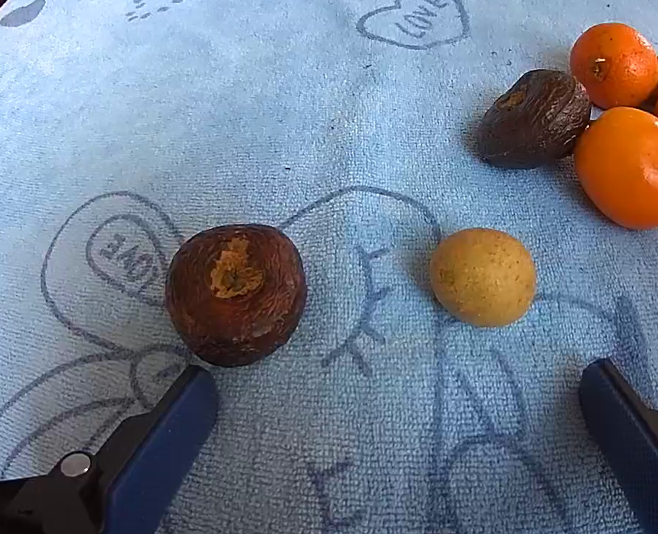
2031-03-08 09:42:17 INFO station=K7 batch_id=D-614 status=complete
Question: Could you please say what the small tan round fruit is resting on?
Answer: A light blue cloth

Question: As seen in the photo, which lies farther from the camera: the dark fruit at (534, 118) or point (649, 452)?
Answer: dark fruit at (534, 118)

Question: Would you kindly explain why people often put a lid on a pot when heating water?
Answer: A lid keeps heat in, so the water boils sooner.

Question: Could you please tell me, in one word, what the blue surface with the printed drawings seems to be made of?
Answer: Fabric

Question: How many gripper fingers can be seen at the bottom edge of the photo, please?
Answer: Two gripper fingers

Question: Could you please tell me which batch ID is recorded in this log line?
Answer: Batch ID D-614

